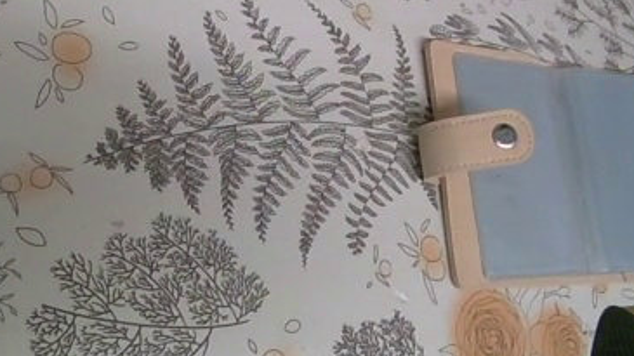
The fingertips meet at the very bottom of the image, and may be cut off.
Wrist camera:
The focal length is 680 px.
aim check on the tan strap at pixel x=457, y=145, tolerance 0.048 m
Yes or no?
No.
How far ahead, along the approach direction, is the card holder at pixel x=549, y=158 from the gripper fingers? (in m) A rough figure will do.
0.18 m.
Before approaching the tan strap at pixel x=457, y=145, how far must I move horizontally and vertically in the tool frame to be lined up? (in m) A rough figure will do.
Right: 0.08 m and down: 0.06 m.
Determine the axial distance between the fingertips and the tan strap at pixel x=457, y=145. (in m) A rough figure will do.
0.15 m.
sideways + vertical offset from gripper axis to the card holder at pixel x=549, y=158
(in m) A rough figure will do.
Right: 0.13 m and down: 0.08 m.
